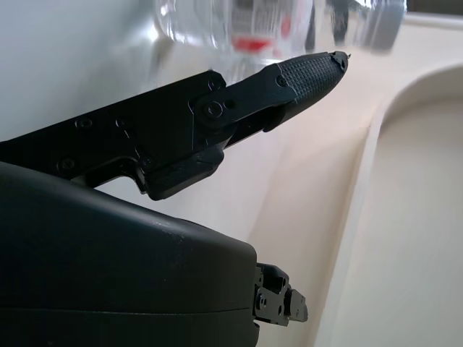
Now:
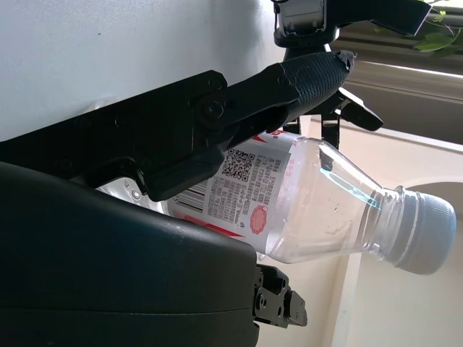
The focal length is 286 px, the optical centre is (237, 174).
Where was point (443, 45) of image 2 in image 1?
out of view
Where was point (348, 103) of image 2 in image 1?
out of view
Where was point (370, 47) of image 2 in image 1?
out of view
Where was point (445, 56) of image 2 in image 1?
out of view
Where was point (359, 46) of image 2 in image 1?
out of view
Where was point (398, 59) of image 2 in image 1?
out of view
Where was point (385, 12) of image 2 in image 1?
out of view
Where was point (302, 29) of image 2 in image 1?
out of view
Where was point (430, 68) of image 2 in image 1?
out of view
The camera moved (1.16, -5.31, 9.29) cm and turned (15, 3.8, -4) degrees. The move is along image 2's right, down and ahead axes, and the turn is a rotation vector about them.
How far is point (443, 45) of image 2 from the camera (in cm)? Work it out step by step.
Match in image 1: out of view, so can't triangulate
Depth ≈ 139.3 cm
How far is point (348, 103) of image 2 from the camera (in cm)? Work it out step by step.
Match in image 1: out of view, so can't triangulate
Depth ≈ 30.8 cm
